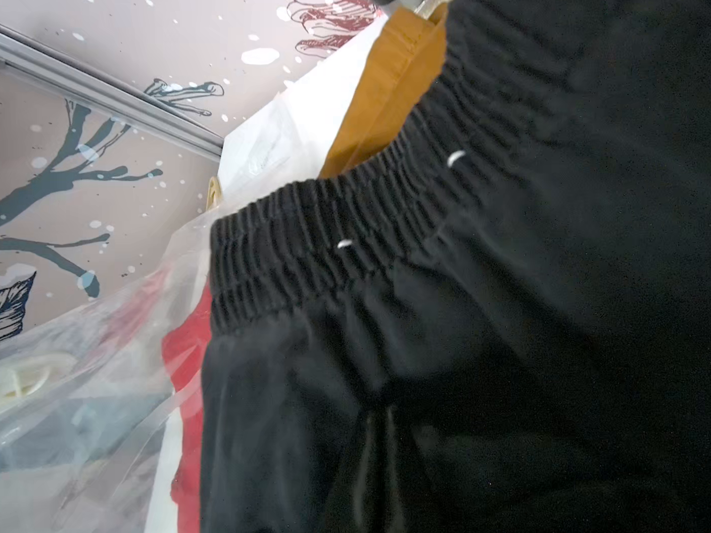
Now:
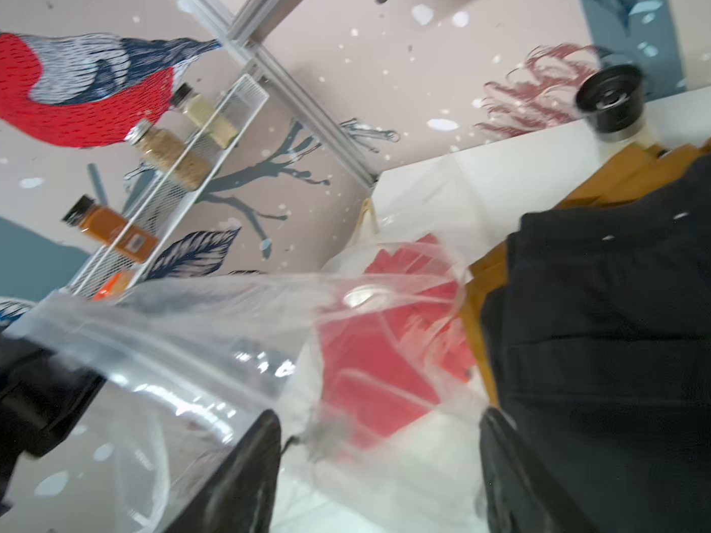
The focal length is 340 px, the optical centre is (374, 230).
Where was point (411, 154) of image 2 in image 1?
[247, 105]
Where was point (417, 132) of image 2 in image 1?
[238, 75]
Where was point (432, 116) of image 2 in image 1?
[243, 49]
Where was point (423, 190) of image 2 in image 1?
[261, 149]
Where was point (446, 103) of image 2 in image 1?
[250, 25]
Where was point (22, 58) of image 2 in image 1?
out of view
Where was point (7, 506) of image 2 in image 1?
out of view
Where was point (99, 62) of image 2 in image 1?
out of view
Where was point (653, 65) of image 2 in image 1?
out of view
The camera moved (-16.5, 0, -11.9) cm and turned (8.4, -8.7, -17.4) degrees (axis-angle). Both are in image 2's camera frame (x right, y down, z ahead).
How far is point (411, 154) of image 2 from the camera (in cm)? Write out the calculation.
Match in image 1: (247, 105)
Lens distortion: small, but non-square pixels can throw off triangulation
Estimated depth ~ 80.8 cm
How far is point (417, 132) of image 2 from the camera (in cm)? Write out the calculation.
Match in image 1: (238, 75)
Lens distortion: small, but non-square pixels can throw off triangulation
Estimated depth ~ 74.4 cm
